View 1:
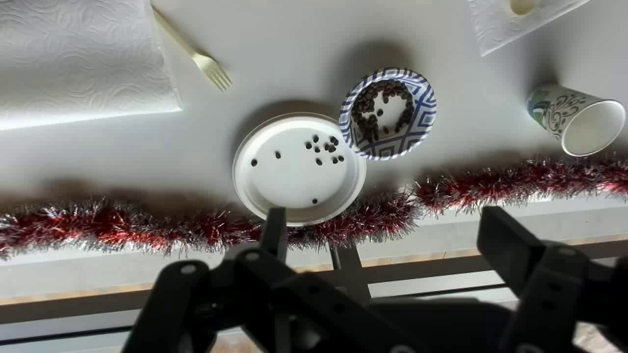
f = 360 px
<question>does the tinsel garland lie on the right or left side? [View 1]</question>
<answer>left</answer>
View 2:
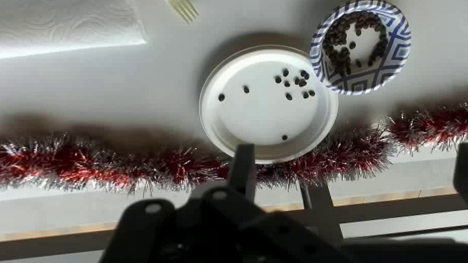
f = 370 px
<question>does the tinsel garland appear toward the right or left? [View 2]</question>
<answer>left</answer>
